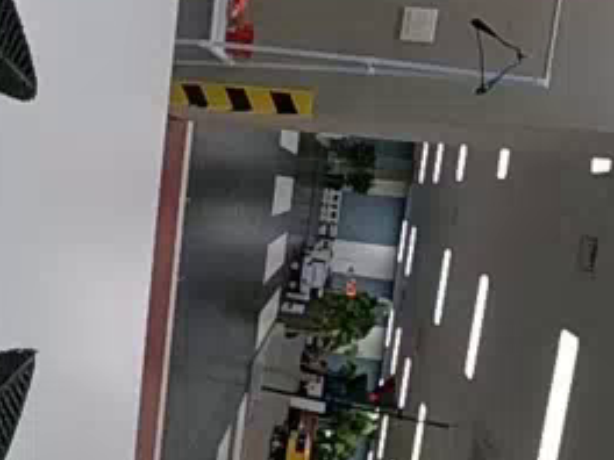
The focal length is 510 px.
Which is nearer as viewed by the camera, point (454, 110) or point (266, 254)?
point (454, 110)

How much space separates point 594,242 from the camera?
3.83 metres

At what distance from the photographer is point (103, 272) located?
0.41 m

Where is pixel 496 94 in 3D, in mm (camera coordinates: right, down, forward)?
(688, -505, 1967)

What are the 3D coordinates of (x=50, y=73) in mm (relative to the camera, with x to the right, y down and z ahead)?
(-167, -103, 306)

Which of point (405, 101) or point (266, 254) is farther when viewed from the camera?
point (266, 254)

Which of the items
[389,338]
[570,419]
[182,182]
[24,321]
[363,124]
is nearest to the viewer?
[24,321]

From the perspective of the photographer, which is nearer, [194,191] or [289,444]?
[194,191]

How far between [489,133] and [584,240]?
2143 mm

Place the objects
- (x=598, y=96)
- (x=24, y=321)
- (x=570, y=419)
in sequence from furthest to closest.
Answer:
(x=570, y=419)
(x=598, y=96)
(x=24, y=321)

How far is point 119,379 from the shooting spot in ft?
1.54

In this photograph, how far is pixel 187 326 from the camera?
3.64m

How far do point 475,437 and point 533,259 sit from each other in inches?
90.82

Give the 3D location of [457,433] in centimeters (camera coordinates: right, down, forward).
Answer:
(187.1, 259.9, 676.5)

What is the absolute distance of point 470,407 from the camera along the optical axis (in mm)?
6372

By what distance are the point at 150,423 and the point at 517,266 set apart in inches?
157.81

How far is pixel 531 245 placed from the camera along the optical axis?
5136 mm

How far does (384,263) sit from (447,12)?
10.03 metres

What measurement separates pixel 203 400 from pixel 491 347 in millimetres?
3311

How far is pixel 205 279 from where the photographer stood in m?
3.99

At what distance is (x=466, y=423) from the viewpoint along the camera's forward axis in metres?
6.39

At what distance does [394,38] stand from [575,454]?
314.9 cm

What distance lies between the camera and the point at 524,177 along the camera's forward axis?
18.379ft
